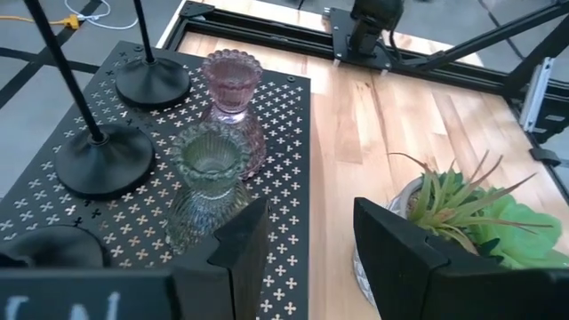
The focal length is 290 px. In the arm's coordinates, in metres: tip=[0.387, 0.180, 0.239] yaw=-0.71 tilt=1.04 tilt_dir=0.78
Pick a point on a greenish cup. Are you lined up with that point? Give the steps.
Greenish cup: pixel (207, 181)
Going straight down, the gripper lands at: (278, 294)
Gap right in the image ≈ -0.046 m
Gap up in the image ≈ 0.028 m
Image right, in the arm's axes = (cos(yaw), sin(yaw)) = (cos(-0.71), sin(-0.71)) = (0.758, -0.652)
Image up, in the arm's axes = (-sin(yaw), cos(yaw)) = (0.652, 0.758)
Move = gap right × image right + gap up × image up = -0.046 × (0.758, -0.652) + 0.028 × (0.652, 0.758) = (-0.017, 0.051) m
Goal = tip + move = (0.387, 0.180) + (-0.017, 0.051) = (0.370, 0.231) m
Length of the move = √((-0.017)² + 0.051²) = 0.054 m
Lined up (within 0.02 m)? 0.054 ≥ 0.02, so no
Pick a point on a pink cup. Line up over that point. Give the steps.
Pink cup: pixel (233, 101)
Going straight down, the gripper lands at: (278, 294)
Gap right in the image ≈ -0.042 m
Gap up in the image ≈ 0.098 m
Image right, in the arm's axes = (cos(yaw), sin(yaw)) = (cos(-0.71), sin(-0.71)) = (0.758, -0.652)
Image up, in the arm's axes = (-sin(yaw), cos(yaw)) = (0.652, 0.758)
Move = gap right × image right + gap up × image up = -0.042 × (0.758, -0.652) + 0.098 × (0.652, 0.758) = (0.032, 0.102) m
Goal = tip + move = (0.387, 0.180) + (0.032, 0.102) = (0.419, 0.282) m
Length of the move = √(0.032² + 0.102²) = 0.107 m
Lined up before the move (within 0.02 m)? 0.107 ≥ 0.02, so no
